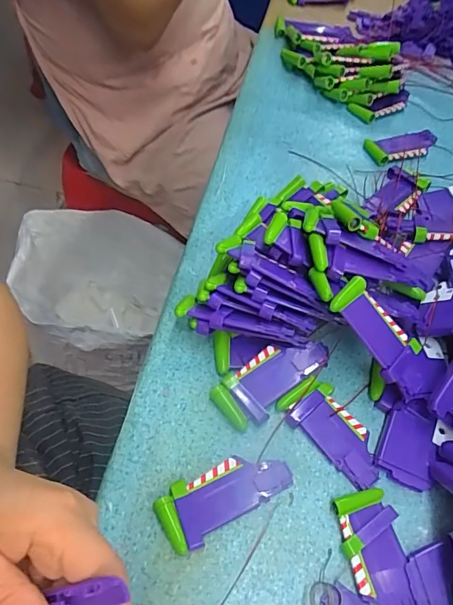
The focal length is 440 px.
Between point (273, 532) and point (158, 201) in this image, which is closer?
point (273, 532)

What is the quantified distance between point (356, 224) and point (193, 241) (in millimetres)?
147

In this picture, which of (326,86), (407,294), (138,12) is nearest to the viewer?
(407,294)

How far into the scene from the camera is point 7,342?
1.079 feet

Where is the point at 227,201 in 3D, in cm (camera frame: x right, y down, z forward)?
(0.3, -9.3, 46.0)

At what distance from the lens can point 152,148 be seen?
30.04 inches

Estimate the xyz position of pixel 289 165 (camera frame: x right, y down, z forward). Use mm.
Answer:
(70, -138, 495)

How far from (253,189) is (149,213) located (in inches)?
17.92

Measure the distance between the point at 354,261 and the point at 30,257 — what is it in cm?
75.4

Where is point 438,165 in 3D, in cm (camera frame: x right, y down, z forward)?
(23.2, -14.3, 49.2)

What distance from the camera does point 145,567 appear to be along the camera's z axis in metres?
0.26

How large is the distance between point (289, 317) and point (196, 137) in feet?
1.70

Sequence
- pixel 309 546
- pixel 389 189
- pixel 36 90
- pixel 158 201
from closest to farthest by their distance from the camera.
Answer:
1. pixel 309 546
2. pixel 389 189
3. pixel 158 201
4. pixel 36 90

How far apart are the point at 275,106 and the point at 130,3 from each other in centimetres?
21.6

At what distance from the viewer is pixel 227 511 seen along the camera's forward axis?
270 millimetres

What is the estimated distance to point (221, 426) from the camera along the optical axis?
12.37 inches

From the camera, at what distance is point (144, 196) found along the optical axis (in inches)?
31.75

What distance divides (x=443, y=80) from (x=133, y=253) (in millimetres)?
638

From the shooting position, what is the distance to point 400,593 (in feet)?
0.77

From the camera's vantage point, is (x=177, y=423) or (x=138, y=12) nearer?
(x=177, y=423)

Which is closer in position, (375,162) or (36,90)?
(375,162)

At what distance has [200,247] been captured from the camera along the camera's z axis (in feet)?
1.37

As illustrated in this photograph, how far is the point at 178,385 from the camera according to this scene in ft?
1.10
